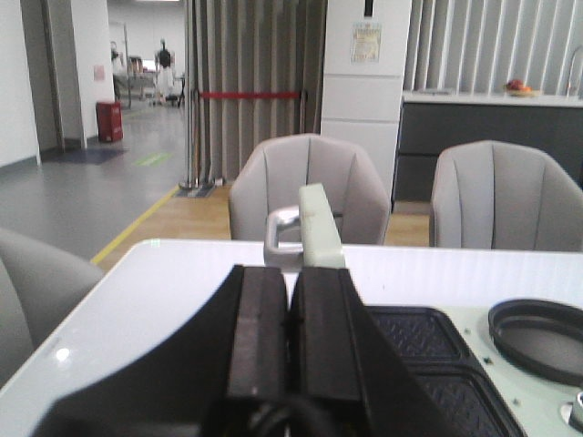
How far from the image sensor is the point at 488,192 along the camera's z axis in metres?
1.410

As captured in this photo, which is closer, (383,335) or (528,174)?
(383,335)

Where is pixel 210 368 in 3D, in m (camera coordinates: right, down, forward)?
(-0.013, 0.028, 0.074)

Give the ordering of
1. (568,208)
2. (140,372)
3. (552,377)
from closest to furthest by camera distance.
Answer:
(140,372) → (552,377) → (568,208)

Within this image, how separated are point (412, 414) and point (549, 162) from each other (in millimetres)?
1527

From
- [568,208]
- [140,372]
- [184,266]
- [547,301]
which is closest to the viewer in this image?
[140,372]

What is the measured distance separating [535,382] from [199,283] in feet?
1.724

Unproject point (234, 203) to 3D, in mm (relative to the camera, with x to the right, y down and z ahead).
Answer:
(-171, 15, 1321)

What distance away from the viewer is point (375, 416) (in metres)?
0.066

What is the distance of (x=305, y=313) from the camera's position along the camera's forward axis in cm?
9.3

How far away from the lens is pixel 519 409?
441 mm

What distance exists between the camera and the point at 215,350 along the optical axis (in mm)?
79

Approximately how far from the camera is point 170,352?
7.7cm

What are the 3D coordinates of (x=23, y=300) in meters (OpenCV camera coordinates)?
(-0.426, 0.162, 0.713)

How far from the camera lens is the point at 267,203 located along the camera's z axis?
1397mm

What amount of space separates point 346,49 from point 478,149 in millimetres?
1987

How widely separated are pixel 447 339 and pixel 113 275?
22.66 inches

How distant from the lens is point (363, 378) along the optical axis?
0.075 meters

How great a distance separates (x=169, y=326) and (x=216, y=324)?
2.052 ft

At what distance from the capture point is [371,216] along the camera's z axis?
4.340ft

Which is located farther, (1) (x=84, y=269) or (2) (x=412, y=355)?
(1) (x=84, y=269)

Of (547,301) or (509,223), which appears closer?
(547,301)

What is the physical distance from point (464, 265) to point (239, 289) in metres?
0.882
